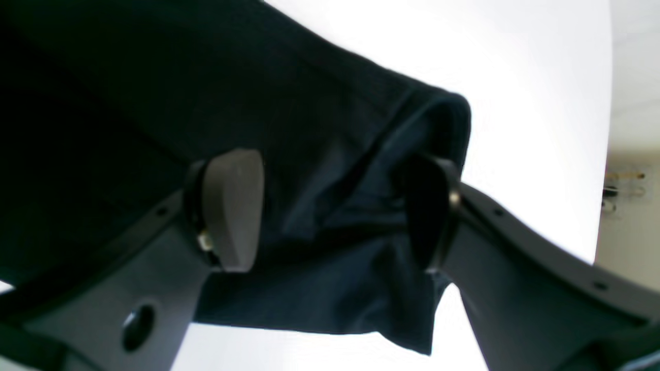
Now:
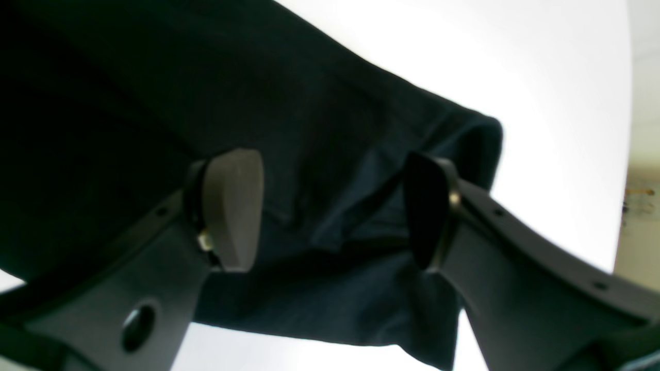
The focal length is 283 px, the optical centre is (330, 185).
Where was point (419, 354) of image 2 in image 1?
[399, 339]
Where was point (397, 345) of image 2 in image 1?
[377, 332]
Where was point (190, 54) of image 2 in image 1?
[147, 42]
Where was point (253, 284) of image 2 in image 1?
[224, 276]
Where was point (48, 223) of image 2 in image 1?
[4, 220]
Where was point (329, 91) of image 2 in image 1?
[294, 77]
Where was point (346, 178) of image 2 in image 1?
[314, 163]
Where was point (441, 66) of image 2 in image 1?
[412, 50]
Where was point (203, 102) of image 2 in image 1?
[162, 91]
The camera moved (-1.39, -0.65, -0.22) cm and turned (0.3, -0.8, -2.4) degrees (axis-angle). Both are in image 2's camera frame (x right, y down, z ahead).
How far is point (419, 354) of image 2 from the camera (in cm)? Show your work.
Match in image 1: (399, 339)
Lens distortion: small
With the camera's turn undone = (399, 339) rotated by (-0.3, 0.8, 2.4) degrees = (397, 344)
Disparity in x = 397 - 419 = -22 px
Pixels from centre = 397 - 330 = 67 px
Depth = (focal length × move right - pixels from centre × move ahead) / disparity = (283 × (-1.39) - 67 × (-0.22)) / (-22) = (-393.37 - (-14.74)) / (-22) = -378.63 / (-22) = 17.2 cm
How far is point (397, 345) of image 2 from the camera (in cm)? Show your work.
Match in image 1: (377, 332)
Lens distortion: small
With the camera's turn undone = (377, 332) rotated by (-0.3, 0.8, 2.4) degrees = (375, 336)
Disparity in x = 375 - 397 = -22 px
Pixels from centre = 375 - 330 = 45 px
Depth = (focal length × move right - pixels from centre × move ahead) / disparity = (283 × (-1.39) - 45 × (-0.22)) / (-22) = (-393.37 - (-9.9)) / (-22) = -383.47 / (-22) = 17.4 cm
